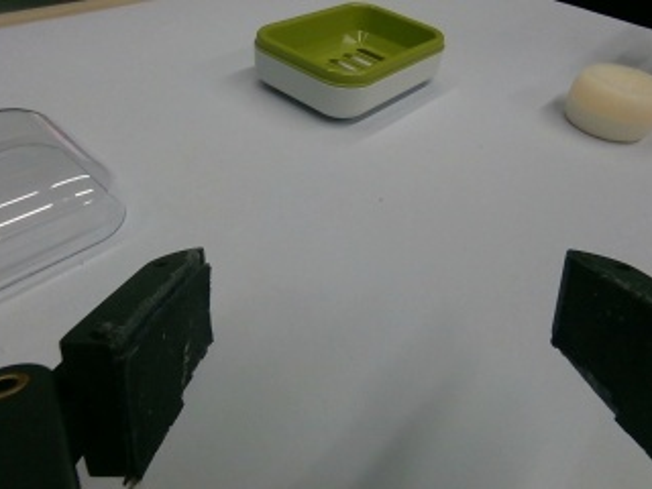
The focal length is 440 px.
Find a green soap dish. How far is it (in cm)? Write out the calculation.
Location: (345, 56)
Opposite edges: (265, 83), (442, 35)
Apparent span = √((442 − 265)² + (83 − 35)²) = 183 px
Actual span ≈ 13.8 cm
Distance from the camera = focal length × actual span ÷ apparent span = 440 × 13.8 ÷ 183 = 33.2 cm
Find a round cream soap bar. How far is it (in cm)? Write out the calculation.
Location: (618, 96)
Opposite edges: (599, 138), (633, 70)
Apparent span = √((633 − 599)² + (138 − 70)²) = 76 px
Actual span ≈ 5.5 cm
Distance from the camera = focal length × actual span ÷ apparent span = 440 × 5.5 ÷ 76 = 31.8 cm
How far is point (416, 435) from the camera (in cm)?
16.2
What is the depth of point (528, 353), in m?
0.192
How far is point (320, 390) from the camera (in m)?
0.170
